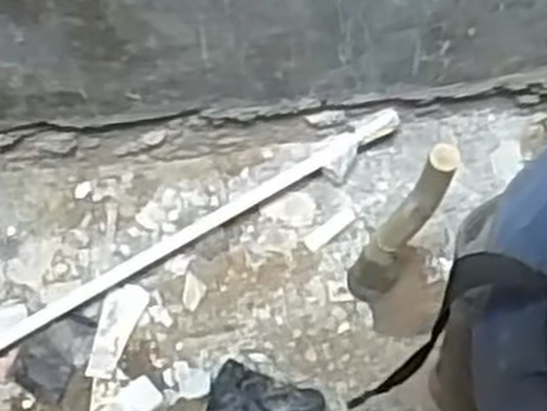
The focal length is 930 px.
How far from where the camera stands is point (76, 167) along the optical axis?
1.607m

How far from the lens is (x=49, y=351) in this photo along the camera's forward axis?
1.471 meters

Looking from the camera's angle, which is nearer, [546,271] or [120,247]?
[546,271]

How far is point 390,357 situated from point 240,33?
56.3cm

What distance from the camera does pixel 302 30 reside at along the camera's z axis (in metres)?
1.272

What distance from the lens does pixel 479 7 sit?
1272 mm

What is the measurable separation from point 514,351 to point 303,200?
1.065m

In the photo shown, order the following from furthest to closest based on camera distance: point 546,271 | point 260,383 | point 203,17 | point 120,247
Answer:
point 120,247, point 260,383, point 203,17, point 546,271

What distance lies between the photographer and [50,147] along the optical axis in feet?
5.003

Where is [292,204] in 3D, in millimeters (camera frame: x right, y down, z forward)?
(31, -1, 1570)

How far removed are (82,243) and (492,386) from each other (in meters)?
1.127

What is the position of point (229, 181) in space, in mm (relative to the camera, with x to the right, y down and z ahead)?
(-77, -41, 1619)

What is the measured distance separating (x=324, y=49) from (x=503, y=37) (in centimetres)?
25.9

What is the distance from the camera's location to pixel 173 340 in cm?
149.2

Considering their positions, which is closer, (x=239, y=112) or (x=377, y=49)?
(x=377, y=49)

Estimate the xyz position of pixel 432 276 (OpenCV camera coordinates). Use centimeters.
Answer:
(25.3, 11.3, 149.7)

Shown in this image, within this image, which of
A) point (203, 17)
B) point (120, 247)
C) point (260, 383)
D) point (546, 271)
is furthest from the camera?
point (120, 247)

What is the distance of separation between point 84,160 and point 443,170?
2.556 feet

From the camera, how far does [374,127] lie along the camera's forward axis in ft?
5.074

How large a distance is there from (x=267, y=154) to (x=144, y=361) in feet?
1.349

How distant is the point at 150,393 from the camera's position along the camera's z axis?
1434 millimetres

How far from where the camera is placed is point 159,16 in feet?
3.965
